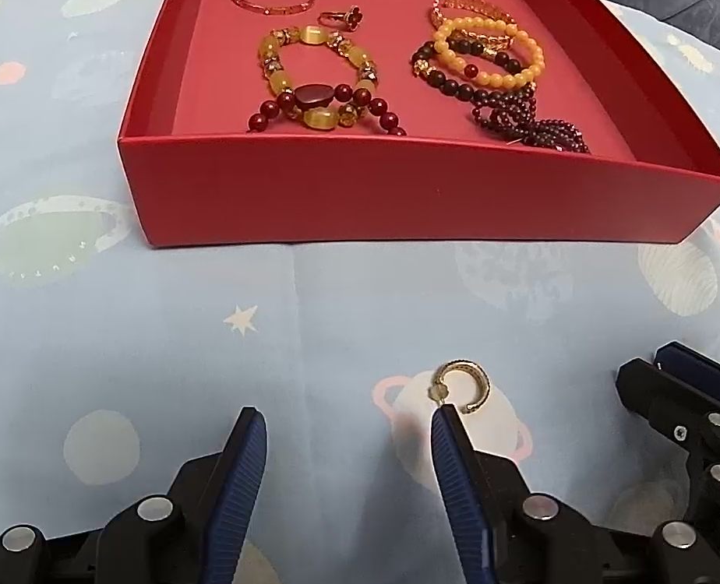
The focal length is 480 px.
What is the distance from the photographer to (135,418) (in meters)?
0.125

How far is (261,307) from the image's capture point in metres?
0.150

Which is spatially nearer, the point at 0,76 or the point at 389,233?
the point at 389,233

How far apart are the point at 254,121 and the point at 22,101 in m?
0.128

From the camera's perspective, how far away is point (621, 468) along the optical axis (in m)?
0.141

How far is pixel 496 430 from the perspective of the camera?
0.142 metres

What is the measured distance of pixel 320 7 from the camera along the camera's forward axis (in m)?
0.250

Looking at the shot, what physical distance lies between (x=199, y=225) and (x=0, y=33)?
0.233 m

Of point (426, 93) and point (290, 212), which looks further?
point (426, 93)

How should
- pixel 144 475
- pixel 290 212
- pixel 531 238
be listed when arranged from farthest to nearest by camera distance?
pixel 531 238 → pixel 290 212 → pixel 144 475

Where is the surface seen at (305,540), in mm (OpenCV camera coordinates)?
(-14, 68, 118)

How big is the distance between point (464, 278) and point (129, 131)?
4.72 inches

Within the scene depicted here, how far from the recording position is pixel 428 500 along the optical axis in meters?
0.128

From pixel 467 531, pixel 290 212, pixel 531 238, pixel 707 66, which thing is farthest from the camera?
pixel 707 66

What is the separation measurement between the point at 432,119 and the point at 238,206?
112mm

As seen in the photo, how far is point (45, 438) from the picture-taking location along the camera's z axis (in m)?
0.116

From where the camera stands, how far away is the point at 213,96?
0.194 meters

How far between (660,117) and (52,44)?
0.336 meters

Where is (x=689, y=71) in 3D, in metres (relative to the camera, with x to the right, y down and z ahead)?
(0.306, -0.203, 0.331)

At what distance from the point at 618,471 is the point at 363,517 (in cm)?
9.0

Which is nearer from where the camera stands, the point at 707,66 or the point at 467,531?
the point at 467,531

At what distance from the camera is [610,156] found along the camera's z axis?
0.733 feet

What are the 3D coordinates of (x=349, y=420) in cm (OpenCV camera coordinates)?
(-0.3, 3.8, 13.7)
